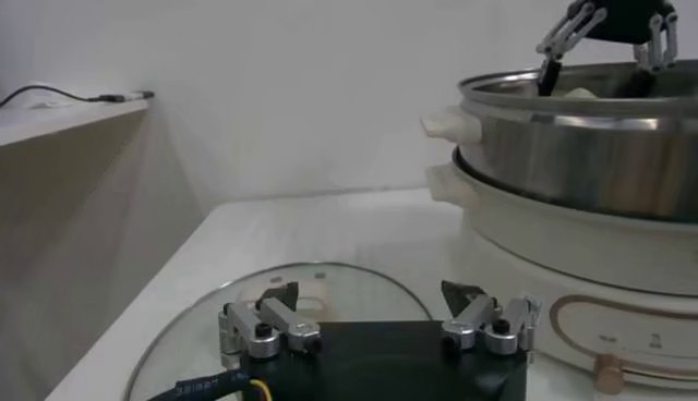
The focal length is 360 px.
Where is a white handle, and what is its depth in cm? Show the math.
Pixel: (449, 124)
Endpoints: (422, 125), (481, 125)
Span in pixels = 481 - 422 = 59 px
Real span: about 5.0 cm
Distance from the camera = focal length * real span / span in pixels = 360 * 5.0 / 59 = 30.5 cm
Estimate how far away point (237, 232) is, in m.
0.583
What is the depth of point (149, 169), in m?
0.699
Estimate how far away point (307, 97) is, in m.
0.644
